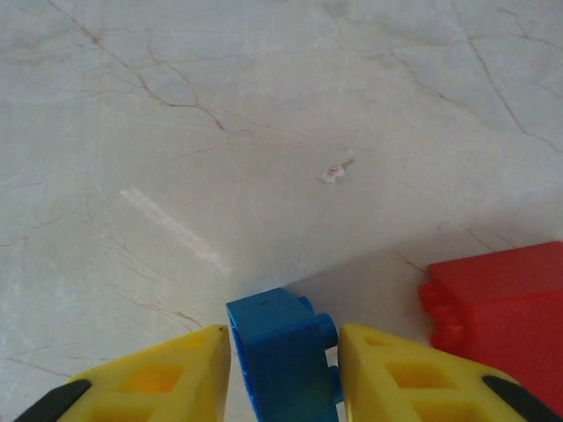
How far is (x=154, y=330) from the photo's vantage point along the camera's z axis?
0.124m

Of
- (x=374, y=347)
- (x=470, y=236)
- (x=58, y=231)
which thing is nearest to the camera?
(x=374, y=347)

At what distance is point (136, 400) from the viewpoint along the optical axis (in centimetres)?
5.8

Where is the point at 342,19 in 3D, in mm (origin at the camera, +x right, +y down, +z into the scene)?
(19, -56, 100)

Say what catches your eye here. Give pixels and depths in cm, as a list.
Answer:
- red brick [501,309]: 7.7 cm
- desk [264,132]: 10.8 cm
- blue brick [277,360]: 8.2 cm

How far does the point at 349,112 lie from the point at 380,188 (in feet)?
0.082

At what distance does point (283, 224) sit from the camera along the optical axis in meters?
0.111

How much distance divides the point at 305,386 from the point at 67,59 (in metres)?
0.125

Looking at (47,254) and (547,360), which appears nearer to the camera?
(547,360)

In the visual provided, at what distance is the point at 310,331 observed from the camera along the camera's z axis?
0.268 ft

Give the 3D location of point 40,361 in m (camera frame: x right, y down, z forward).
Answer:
(-0.092, 0.058, 0.133)

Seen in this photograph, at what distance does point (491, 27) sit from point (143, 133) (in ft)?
0.354

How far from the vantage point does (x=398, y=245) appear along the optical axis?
0.107 meters

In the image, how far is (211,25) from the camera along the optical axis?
0.347 feet

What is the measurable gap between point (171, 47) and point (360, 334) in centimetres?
10.1

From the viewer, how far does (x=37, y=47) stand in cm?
11.5

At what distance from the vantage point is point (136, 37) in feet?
0.360

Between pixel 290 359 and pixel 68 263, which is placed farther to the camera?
pixel 68 263
